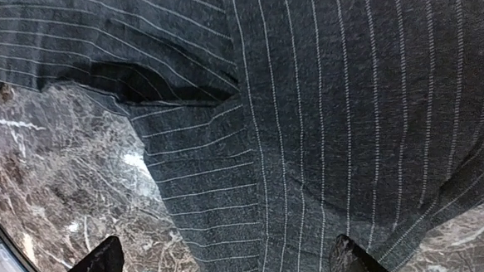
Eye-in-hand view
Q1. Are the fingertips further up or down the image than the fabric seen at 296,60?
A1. Down

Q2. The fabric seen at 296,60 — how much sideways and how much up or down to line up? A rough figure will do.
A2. Right 1 in, up 2 in

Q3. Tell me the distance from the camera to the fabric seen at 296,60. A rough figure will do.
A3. 5 in

